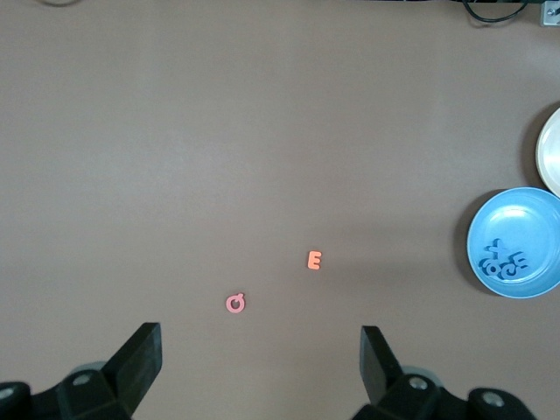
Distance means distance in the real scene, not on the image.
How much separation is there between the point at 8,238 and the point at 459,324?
84.3cm

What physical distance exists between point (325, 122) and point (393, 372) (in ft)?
1.760

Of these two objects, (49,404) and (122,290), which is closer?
(49,404)

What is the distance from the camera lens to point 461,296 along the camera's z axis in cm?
62.4

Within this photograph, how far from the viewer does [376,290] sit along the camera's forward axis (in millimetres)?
622

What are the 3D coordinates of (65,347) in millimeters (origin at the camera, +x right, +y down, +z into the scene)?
(-403, 248, 622)

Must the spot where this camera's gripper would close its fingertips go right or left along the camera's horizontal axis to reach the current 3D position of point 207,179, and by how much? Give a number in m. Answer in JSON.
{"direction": "left", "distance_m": 0.124}

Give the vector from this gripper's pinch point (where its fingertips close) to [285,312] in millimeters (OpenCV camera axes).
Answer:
(16, 120, 458)

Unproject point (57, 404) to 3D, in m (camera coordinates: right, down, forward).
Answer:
(-0.066, 0.056, 0.098)

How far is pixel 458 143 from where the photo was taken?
1.998 feet

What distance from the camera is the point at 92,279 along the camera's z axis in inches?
24.23

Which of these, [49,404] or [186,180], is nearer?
[49,404]

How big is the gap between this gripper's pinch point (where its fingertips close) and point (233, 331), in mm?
491

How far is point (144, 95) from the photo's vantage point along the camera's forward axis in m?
0.598

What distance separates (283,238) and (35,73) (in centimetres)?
52.7

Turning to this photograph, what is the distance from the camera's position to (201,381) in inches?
24.73

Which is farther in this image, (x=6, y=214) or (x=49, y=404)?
(x=6, y=214)

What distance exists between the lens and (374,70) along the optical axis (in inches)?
23.64

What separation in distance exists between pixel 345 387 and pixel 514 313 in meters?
0.344

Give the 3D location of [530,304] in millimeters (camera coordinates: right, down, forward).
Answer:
(463, 170, 627)

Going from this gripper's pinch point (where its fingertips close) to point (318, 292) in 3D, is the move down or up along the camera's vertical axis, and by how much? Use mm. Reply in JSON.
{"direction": "down", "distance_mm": 82}

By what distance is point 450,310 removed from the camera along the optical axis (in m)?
0.626

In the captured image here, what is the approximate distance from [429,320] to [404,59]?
478mm

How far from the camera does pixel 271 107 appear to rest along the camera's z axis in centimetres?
60.2

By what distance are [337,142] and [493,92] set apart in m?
0.297
